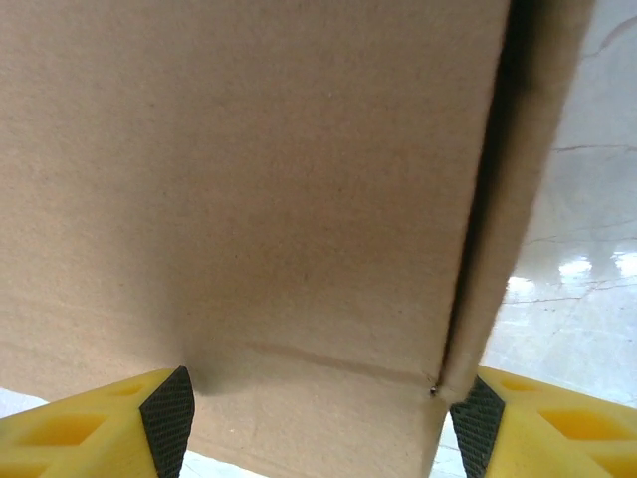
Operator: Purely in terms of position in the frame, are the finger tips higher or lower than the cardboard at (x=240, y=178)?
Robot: lower
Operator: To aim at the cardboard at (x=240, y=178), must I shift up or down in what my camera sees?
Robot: up
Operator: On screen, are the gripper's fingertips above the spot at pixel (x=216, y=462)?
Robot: yes
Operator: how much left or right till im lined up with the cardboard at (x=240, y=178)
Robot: 1.4 centimetres to the left
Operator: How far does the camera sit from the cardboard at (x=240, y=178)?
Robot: 6.8 centimetres
